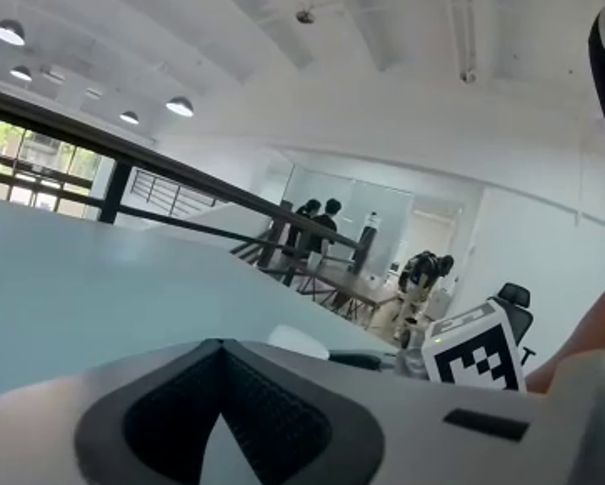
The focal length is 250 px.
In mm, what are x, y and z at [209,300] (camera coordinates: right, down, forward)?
(-183, 123, 486)

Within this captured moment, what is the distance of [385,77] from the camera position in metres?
3.501

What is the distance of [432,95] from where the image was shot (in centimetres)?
325.2

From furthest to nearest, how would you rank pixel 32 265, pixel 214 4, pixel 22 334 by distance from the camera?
pixel 214 4 → pixel 32 265 → pixel 22 334

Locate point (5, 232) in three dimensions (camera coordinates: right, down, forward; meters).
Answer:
(-0.543, -0.001, 0.261)

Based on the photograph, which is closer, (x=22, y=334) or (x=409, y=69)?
(x=22, y=334)

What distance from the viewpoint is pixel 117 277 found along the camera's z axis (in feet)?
1.241

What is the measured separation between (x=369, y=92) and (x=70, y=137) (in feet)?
13.298

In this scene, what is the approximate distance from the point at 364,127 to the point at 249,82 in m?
2.659

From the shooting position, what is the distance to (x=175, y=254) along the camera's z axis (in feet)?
2.228

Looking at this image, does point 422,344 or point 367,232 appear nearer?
point 422,344

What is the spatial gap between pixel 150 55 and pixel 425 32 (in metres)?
4.943

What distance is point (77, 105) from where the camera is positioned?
12.878 ft

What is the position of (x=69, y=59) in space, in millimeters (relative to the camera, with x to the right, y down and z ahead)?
(-4908, -4165, 3099)

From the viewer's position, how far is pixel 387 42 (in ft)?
9.866

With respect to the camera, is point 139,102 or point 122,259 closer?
point 122,259

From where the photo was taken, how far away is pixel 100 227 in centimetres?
56.5

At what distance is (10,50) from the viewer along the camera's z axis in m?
2.033

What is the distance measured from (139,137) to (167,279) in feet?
23.390

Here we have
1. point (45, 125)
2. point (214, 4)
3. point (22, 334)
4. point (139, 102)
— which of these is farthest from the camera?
point (139, 102)

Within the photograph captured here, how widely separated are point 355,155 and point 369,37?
5.422 feet

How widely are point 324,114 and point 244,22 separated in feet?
6.510

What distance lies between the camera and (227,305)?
0.505 meters
